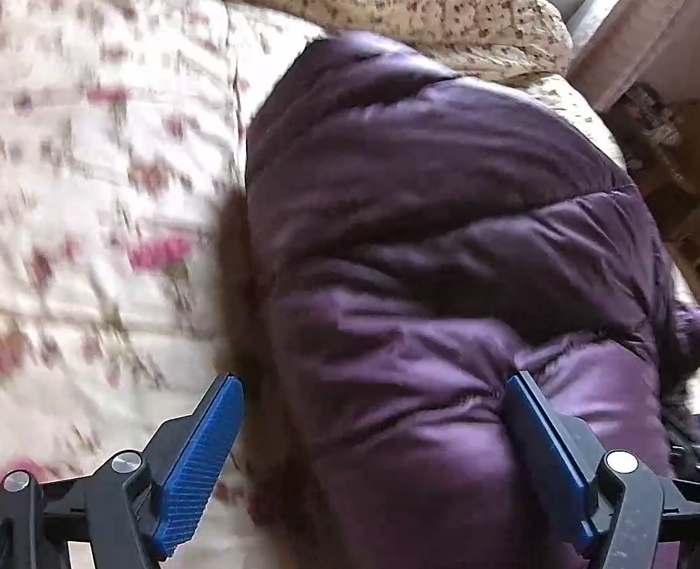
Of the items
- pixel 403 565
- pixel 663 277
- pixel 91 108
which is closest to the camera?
pixel 403 565

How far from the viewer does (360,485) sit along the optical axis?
0.11 m

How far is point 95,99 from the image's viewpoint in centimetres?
20.2

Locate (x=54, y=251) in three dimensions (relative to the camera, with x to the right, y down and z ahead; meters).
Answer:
(-0.128, -0.013, 0.148)

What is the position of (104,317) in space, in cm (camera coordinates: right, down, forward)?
(-9.9, 1.4, 14.7)

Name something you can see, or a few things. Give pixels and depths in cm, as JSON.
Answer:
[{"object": "floral quilt", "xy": [22, 172], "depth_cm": 15.6}, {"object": "purple puffer jacket", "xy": [443, 252], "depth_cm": 13.6}]

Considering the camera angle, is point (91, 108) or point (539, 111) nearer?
point (539, 111)

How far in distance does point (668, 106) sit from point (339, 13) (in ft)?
6.09

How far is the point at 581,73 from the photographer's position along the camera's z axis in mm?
1157

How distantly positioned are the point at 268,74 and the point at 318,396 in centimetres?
26.7

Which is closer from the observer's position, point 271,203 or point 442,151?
point 442,151

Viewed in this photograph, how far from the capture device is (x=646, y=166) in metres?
1.31

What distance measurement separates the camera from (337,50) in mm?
172

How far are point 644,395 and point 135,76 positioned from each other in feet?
1.06

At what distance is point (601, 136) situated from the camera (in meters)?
0.79

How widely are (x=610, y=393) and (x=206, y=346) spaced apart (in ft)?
0.50

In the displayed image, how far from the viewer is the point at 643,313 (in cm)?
14.3

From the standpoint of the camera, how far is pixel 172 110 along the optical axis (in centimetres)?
22.8
